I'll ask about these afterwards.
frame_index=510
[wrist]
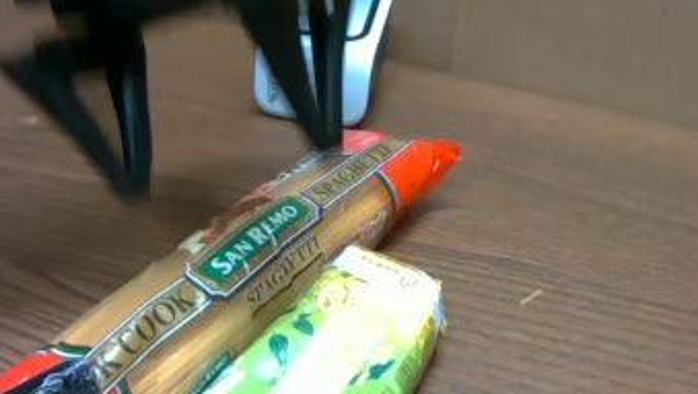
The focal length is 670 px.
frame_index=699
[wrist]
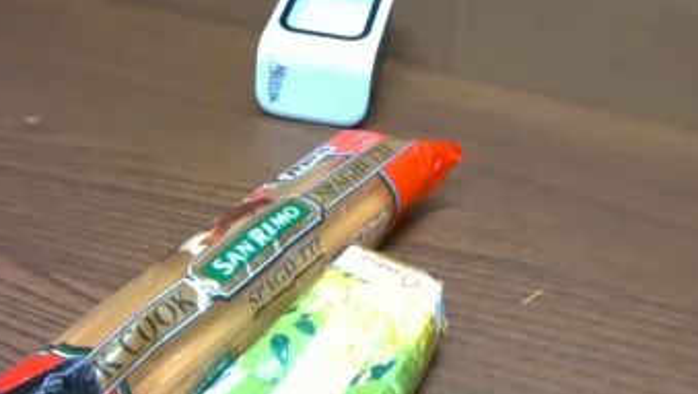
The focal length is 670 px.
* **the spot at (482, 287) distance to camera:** 37.3 centimetres
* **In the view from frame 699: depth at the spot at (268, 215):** 32.9 centimetres
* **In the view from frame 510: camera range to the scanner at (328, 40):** 26.9 centimetres
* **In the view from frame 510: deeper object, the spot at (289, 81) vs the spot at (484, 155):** the spot at (484, 155)
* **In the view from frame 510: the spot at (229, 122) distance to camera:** 51.9 centimetres
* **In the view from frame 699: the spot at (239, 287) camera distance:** 29.5 centimetres
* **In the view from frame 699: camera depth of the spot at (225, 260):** 30.1 centimetres
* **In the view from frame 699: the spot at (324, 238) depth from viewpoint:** 33.5 centimetres
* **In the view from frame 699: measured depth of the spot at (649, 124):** 55.8 centimetres
